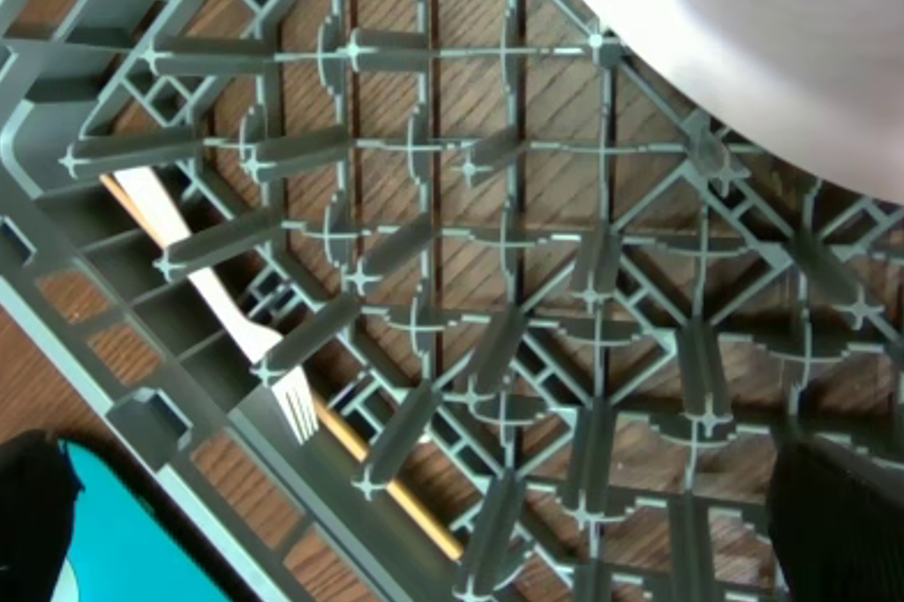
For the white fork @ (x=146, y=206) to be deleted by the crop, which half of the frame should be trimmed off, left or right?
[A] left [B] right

A

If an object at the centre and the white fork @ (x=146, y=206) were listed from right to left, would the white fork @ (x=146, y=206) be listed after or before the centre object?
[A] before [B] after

B

